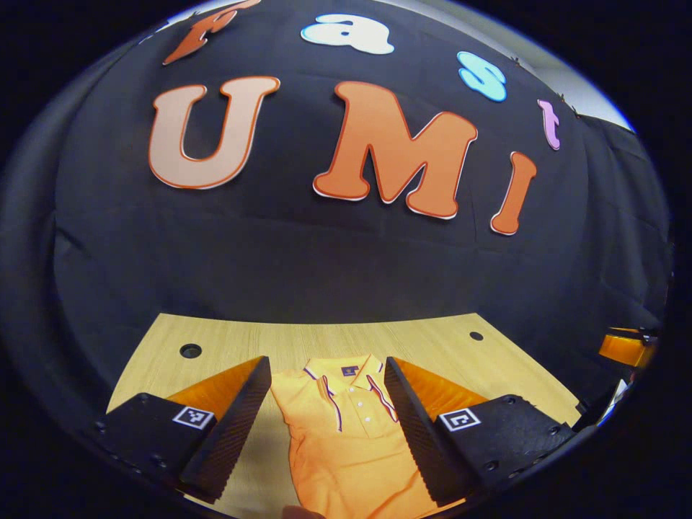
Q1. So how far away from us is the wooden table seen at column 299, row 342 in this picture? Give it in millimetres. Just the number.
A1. 561

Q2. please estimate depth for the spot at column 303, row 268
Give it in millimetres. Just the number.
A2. 537

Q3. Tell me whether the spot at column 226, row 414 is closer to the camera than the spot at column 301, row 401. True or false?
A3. true

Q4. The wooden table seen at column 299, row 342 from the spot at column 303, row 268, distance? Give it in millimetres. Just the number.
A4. 227

